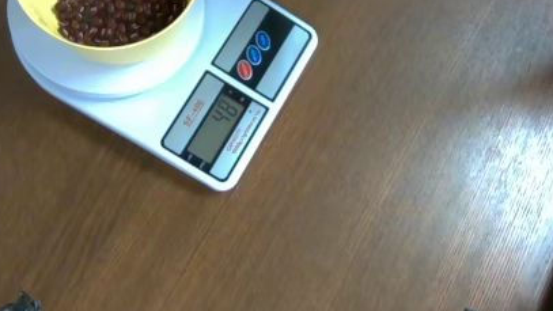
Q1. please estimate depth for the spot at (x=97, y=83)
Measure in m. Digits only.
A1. 0.305

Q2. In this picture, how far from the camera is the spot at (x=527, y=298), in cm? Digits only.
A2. 34.4

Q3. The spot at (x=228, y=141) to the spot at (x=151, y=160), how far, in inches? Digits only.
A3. 2.5

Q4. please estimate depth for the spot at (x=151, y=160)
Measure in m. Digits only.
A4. 0.334

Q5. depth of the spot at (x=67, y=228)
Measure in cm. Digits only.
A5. 31.3

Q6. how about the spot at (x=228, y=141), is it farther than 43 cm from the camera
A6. Nope.

